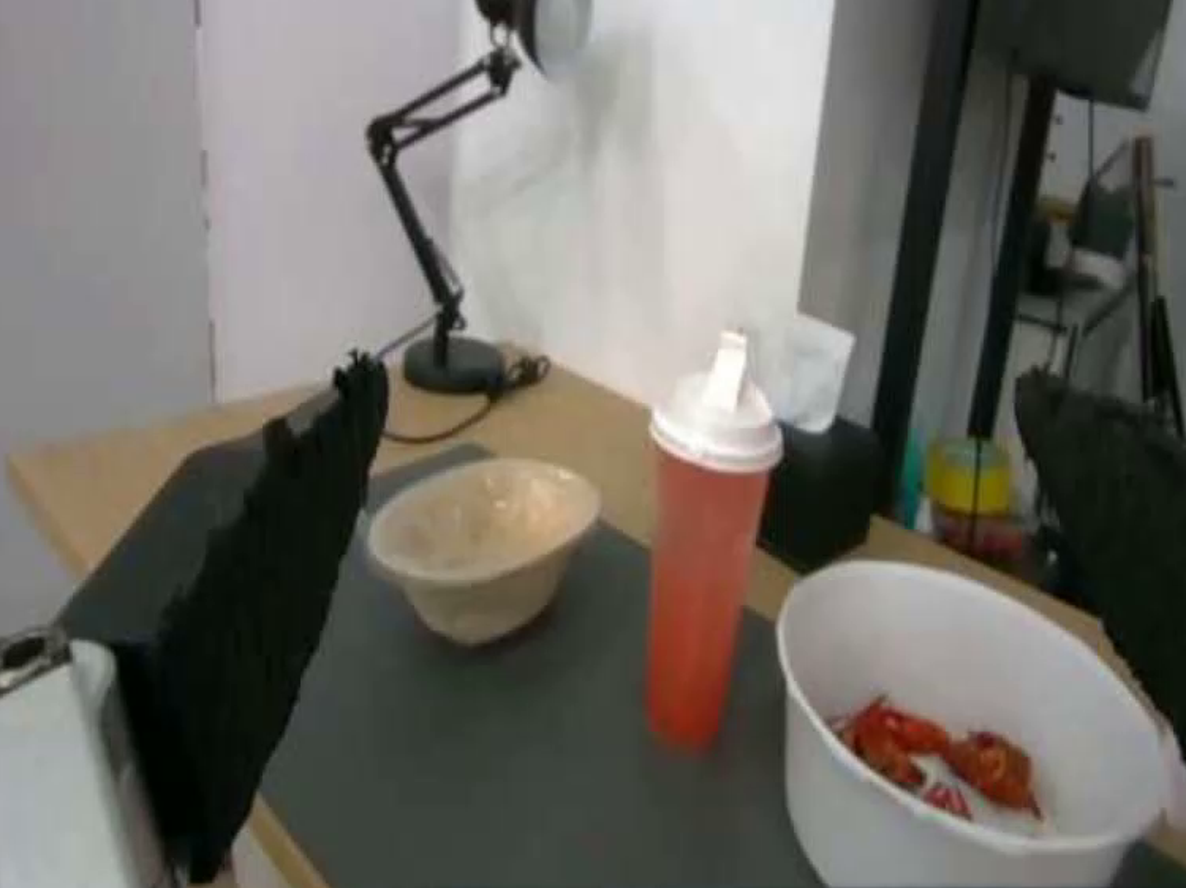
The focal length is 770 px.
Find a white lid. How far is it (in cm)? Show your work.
Location: (718, 424)
Endpoints: (687, 378), (778, 458)
Size in pixels = sqrt((778 - 687)^2 + (458 - 378)^2) = 121 px
Actual size: about 7.6 cm
Distance = focal length * actual size / size in pixels = 770 * 7.6 / 121 = 48.4 cm
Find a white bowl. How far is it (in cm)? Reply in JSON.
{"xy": [924, 637], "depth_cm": 59.5}
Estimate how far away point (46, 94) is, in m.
1.074
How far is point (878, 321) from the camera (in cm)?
115.6
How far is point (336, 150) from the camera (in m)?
1.310
